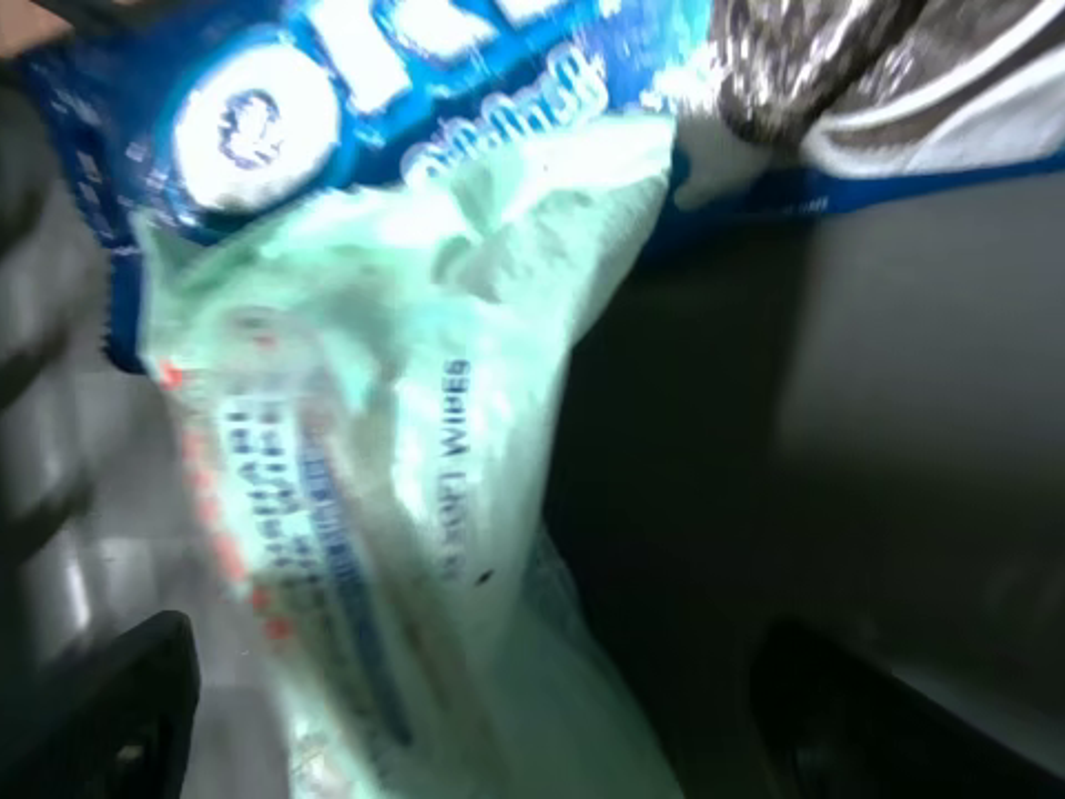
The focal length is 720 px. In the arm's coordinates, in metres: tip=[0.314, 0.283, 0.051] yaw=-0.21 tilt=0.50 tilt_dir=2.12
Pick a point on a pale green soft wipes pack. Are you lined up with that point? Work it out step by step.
Pale green soft wipes pack: pixel (360, 334)
Spot straight below the gripper: (464, 655)
Offset right in the picture ≈ -0.010 m
Offset up in the picture ≈ 0.042 m
Picture right, in the arm's axes = (cos(yaw), sin(yaw)) = (cos(-0.21), sin(-0.21)) = (0.978, -0.208)
Picture up, in the arm's axes = (-sin(yaw), cos(yaw)) = (0.208, 0.978)
Move = offset right · picture right + offset up · picture up = -0.010 · (0.978, -0.208) + 0.042 · (0.208, 0.978) = (-0.001, 0.043) m
New position = tip + move = (0.314, 0.283) + (-0.001, 0.043) = (0.313, 0.326) m
Distance to move = √((-0.001)² + 0.043²) = 0.043 m
Lined up (within 0.02 m)? 0.043 ≥ 0.02, so no
